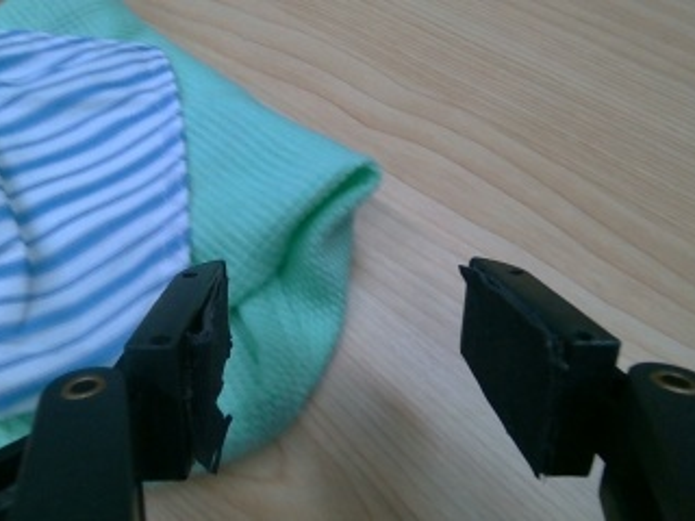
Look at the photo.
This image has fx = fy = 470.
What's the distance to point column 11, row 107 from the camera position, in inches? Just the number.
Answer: 5.3
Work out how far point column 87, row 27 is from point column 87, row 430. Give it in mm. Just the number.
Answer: 168
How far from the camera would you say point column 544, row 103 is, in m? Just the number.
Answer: 0.193
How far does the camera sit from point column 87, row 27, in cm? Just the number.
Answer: 16.5
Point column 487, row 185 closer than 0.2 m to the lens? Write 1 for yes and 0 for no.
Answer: 1
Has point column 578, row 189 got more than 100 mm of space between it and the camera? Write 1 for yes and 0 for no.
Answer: 1
